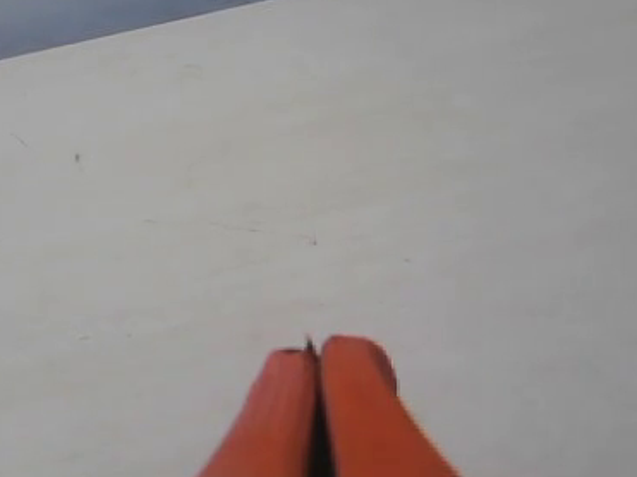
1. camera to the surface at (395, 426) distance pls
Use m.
0.093 m
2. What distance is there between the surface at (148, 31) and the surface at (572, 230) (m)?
0.391 m
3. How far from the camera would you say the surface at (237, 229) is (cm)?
44.4 cm
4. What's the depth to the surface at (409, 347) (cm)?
36.1 cm
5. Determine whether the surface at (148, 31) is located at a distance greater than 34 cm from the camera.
yes
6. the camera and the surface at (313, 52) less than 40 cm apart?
no
